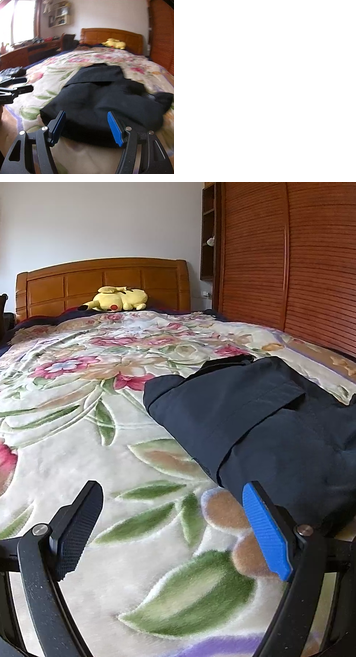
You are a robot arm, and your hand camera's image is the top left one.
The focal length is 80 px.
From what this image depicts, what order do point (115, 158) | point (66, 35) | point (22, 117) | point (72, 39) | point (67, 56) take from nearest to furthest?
1. point (115, 158)
2. point (22, 117)
3. point (67, 56)
4. point (66, 35)
5. point (72, 39)

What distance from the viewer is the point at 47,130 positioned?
65 millimetres

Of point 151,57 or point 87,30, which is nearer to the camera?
point 151,57

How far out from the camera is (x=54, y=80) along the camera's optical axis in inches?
16.95

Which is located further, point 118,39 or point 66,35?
point 118,39

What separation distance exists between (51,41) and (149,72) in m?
1.766

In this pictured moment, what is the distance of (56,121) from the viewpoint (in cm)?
8.1

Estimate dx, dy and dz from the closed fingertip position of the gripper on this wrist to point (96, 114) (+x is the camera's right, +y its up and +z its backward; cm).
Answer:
(1.6, -0.6, -1.1)

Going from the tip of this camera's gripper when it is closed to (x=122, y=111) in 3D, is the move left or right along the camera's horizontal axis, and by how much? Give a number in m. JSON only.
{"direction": "right", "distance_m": 0.062}

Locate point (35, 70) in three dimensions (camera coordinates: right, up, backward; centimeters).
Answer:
(-43.9, 14.4, -59.3)

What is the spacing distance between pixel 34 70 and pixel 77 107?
63.2 centimetres

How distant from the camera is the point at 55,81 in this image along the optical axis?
16.46 inches

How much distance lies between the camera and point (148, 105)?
13.3 cm

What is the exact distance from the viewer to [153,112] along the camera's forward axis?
0.116m

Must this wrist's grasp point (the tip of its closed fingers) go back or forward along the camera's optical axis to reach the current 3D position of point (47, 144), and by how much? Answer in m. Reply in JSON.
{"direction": "back", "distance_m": 0.078}

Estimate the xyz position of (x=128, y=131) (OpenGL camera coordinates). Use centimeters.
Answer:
(4.0, -4.2, -6.4)

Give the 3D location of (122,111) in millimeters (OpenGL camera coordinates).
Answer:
(64, -44, -133)

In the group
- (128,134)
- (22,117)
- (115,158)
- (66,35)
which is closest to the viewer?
(128,134)

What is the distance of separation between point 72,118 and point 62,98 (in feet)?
0.173

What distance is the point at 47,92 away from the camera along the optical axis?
0.334m

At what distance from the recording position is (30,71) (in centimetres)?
57.8

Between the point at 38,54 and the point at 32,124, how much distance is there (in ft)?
4.683

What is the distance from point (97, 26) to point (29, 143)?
80.00 inches

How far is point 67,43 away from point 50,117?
1.458 m

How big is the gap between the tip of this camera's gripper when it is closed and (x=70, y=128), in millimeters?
40

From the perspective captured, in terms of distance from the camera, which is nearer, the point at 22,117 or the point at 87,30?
the point at 22,117

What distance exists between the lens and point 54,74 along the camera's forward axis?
50.0cm
